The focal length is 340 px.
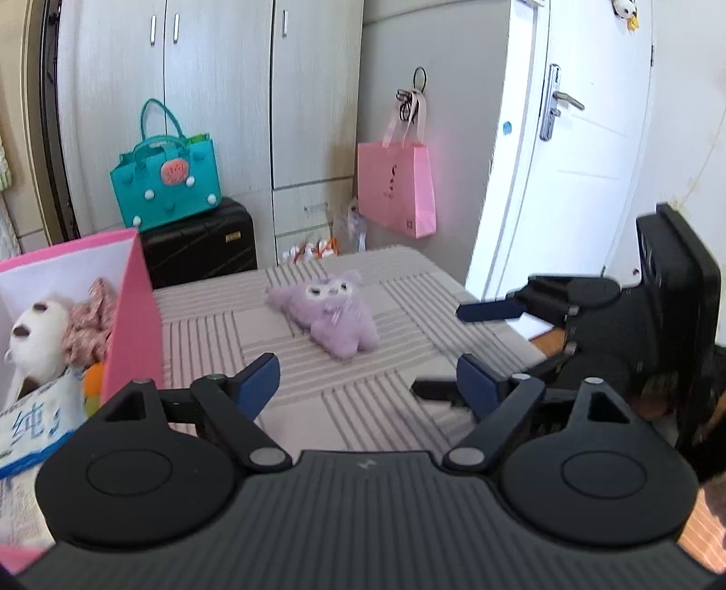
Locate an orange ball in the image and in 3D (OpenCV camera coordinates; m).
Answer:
(93, 377), at (-0.219, 0.078, 0.199)

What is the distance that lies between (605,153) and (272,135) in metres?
1.18

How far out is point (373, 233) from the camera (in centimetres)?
127.0

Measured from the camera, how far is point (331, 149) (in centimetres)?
119.9

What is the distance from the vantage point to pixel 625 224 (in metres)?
1.22

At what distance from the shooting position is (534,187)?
84.5 centimetres

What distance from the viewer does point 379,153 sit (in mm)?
1008

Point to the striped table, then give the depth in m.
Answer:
[386,409], 0.262 m

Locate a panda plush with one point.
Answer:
(36, 327)

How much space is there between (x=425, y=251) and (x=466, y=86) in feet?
1.69

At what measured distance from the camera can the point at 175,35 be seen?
67.9cm

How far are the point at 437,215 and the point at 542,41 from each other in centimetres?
59.3

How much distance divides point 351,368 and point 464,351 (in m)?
0.12

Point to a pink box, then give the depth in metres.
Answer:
(134, 309), 0.211 metres

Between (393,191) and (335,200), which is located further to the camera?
(335,200)

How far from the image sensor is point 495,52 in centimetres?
62.4

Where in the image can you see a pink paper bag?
(395,191)

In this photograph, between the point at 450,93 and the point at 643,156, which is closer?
the point at 450,93

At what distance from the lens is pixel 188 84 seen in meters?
0.79

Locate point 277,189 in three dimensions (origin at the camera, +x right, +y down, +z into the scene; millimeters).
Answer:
(-315, -326, 1156)

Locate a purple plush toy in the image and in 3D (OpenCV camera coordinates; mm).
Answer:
(331, 316), at (-31, 33, 313)

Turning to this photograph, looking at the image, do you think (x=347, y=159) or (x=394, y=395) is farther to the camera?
(x=347, y=159)

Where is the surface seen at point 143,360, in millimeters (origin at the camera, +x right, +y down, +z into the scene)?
(-162, 58, 204)
